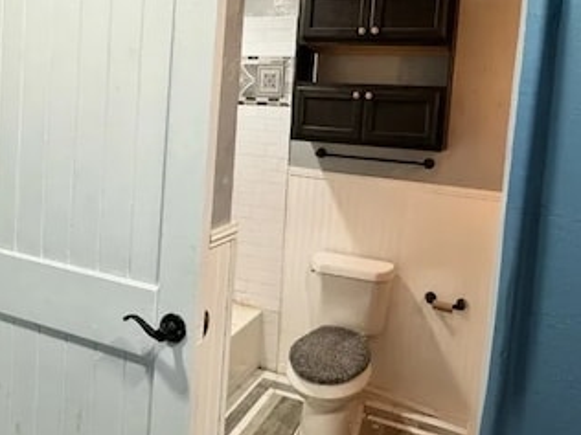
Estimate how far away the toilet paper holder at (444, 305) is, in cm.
226.4
